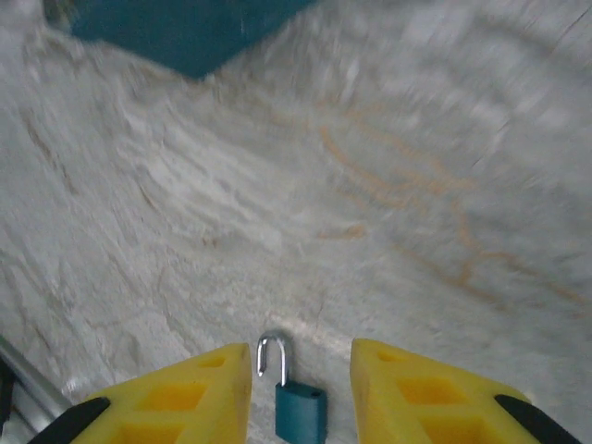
pre-approach TCP alignment for the padlock located at (300, 413): Left by 0 cm; down by 8 cm
fingertip plane to the padlock located at (300, 413): 4 cm
